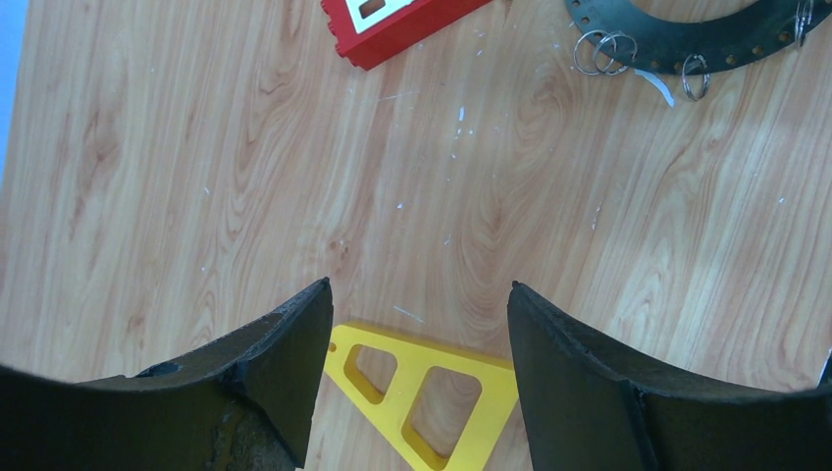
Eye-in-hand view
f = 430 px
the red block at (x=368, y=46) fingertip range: 180 millimetres
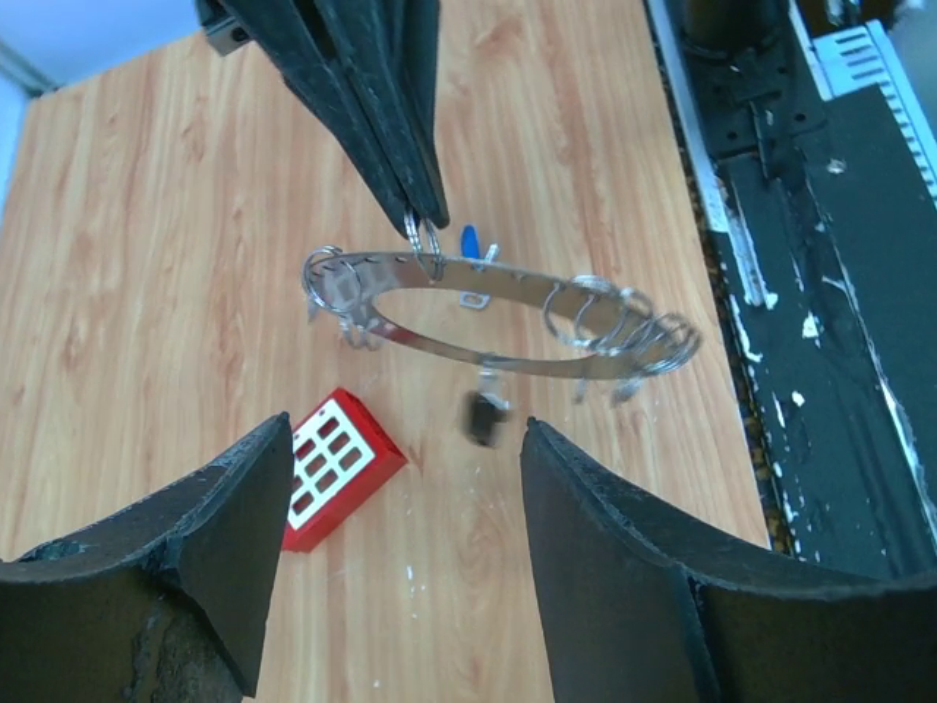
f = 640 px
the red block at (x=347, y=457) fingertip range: 274 millimetres
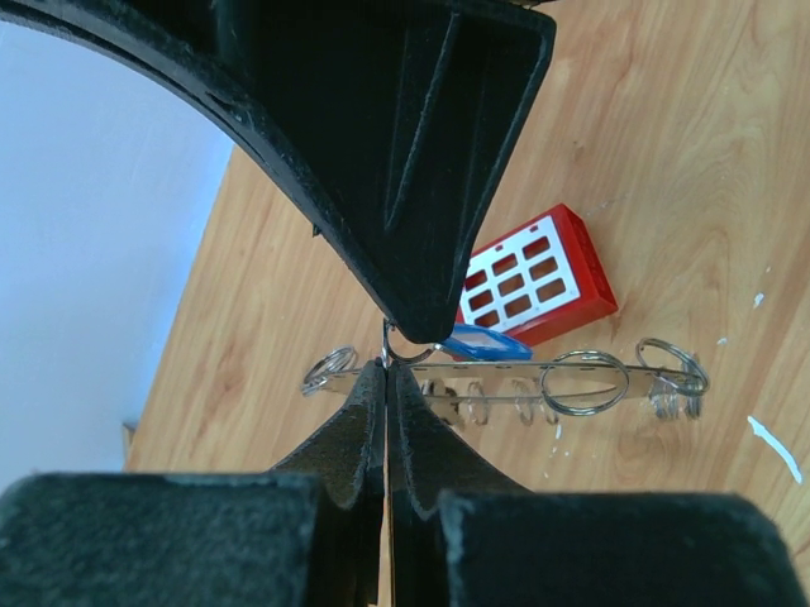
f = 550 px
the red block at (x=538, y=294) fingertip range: 185 millimetres
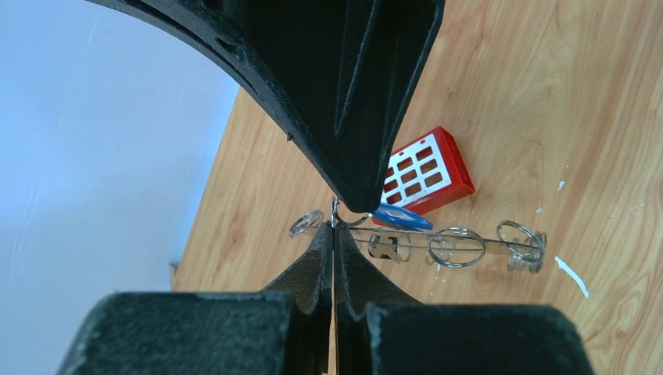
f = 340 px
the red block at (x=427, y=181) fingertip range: 185 millimetres
